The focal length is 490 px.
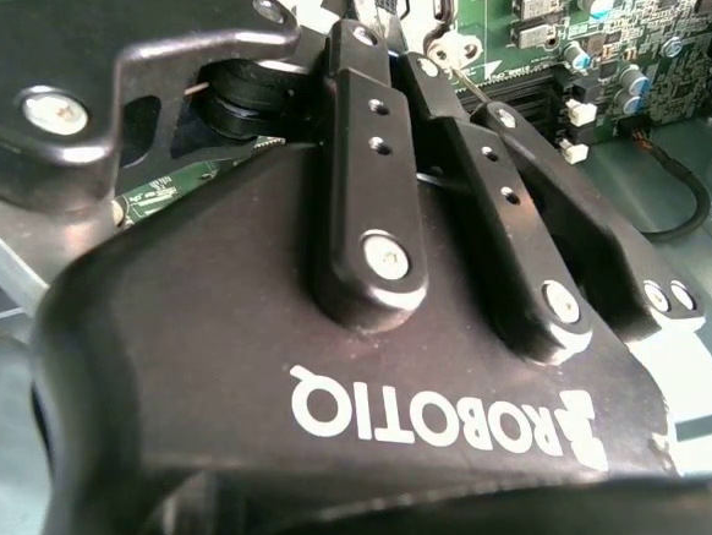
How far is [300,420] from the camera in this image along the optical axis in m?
0.061

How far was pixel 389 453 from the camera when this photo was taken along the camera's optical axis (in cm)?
6.3

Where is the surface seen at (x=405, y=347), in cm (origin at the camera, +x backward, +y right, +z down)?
(-7.4, 0.8, 1.2)

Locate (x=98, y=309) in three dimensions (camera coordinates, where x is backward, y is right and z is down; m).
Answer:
(-0.060, -0.032, 0.005)

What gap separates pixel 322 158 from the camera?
0.299 feet

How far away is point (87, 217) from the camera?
0.077m

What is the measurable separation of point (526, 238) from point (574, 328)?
1.9cm

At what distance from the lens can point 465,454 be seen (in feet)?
0.223

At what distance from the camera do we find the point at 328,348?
0.068 meters

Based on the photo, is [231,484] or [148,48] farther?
[148,48]

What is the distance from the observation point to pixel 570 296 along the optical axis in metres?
0.086

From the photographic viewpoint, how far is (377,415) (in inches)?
2.57

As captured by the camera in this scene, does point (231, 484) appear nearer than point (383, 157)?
Yes

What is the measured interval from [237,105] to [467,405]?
89 mm

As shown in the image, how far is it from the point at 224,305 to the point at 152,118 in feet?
0.191
